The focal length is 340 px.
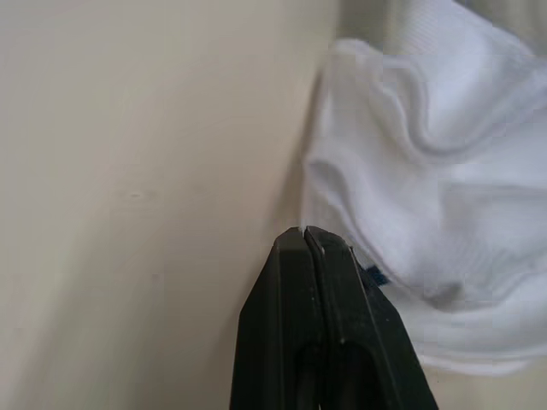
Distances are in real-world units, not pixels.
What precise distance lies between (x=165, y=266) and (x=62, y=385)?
4.1cm

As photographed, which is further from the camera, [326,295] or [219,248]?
[219,248]

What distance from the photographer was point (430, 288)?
8.0 cm

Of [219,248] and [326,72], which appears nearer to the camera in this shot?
[219,248]

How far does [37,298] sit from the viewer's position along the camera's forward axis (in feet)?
0.332

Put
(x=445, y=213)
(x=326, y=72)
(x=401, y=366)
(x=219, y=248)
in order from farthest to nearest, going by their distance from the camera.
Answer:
(x=326, y=72) → (x=219, y=248) → (x=445, y=213) → (x=401, y=366)

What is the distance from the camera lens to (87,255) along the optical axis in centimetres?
10.8

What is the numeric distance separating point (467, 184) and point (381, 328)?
54 mm

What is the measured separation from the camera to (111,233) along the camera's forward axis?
0.364ft

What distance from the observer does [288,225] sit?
111 millimetres

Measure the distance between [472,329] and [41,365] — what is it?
0.117 meters

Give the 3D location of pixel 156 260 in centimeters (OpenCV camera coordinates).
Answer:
(-3.7, 1.8, 10.8)

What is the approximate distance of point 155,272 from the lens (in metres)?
0.106

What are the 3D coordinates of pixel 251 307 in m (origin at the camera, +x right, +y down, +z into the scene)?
(-0.004, 0.020, 0.068)

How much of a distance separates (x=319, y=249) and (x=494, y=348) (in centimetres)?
5.8

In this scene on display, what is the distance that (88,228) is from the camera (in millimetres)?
111

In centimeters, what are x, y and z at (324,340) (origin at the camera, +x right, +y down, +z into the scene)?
(0.9, 2.3, 5.7)

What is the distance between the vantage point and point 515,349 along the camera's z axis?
0.088m

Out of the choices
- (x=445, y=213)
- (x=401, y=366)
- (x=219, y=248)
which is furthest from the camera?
(x=219, y=248)

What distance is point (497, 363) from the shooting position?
0.293 ft

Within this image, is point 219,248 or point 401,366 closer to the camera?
point 401,366

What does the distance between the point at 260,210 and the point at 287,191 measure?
11 mm
